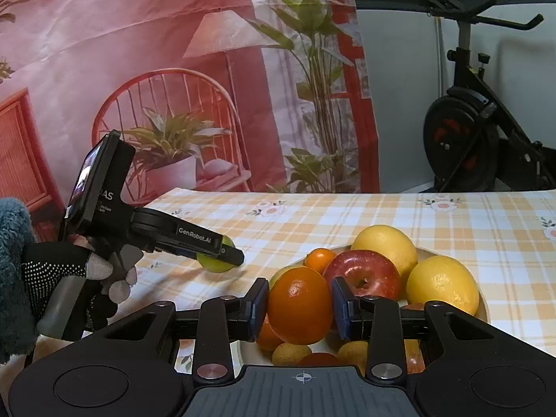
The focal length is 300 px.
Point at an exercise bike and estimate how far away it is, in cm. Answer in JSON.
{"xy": [467, 153], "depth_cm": 110.9}
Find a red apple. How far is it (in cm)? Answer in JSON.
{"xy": [369, 273], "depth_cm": 19.8}
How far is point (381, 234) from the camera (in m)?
0.247
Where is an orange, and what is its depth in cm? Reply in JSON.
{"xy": [299, 300], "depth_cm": 12.3}
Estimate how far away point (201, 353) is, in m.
0.064
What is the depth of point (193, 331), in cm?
8.6
